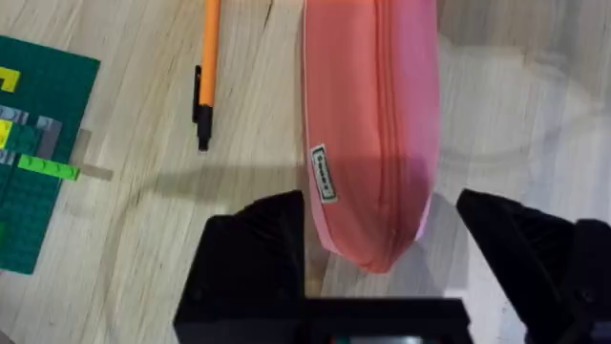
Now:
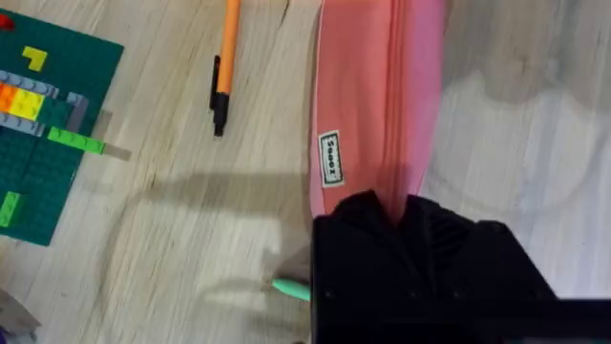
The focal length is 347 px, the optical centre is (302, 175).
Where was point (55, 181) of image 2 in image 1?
[36, 206]
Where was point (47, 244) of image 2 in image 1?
[30, 272]
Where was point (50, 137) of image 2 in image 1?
[20, 165]
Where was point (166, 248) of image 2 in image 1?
[154, 271]
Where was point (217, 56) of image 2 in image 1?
[198, 66]
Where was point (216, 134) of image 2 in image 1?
[200, 148]
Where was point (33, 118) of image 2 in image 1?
[2, 147]
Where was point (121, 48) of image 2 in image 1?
[98, 63]
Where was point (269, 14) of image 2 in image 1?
[251, 18]
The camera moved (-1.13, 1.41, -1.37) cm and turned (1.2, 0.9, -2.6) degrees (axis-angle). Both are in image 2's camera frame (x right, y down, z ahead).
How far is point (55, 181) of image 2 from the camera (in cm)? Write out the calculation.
In image 1: (36, 206)
Lens distortion: small
Without the rotation = (36, 206) rotated by (-1.2, -0.9, 2.6) degrees = (25, 201)
Shift in x = 25 − 55 = -30 px
Pixels from centre = 25 − 302 = -277 px
Depth = (focal length × move right − pixels from centre × move ahead) / shift = (347 × (-1.13) − (-277) × (-1.37)) / (-30) = (-392.11 − 379.49) / (-30) = -771.6 / (-30) = 25.7 cm
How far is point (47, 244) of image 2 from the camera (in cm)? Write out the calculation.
In image 1: (30, 272)
Lens distortion: small
Without the rotation = (30, 272) rotated by (-1.2, -0.9, 2.6) degrees = (15, 268)
Shift in x = 15 − 47 = -32 px
Pixels from centre = 15 − 302 = -287 px
Depth = (focal length × move right − pixels from centre × move ahead) / shift = (347 × (-1.13) − (-287) × (-1.37)) / (-32) = (-392.11 − 393.19) / (-32) = -785.3 / (-32) = 24.5 cm
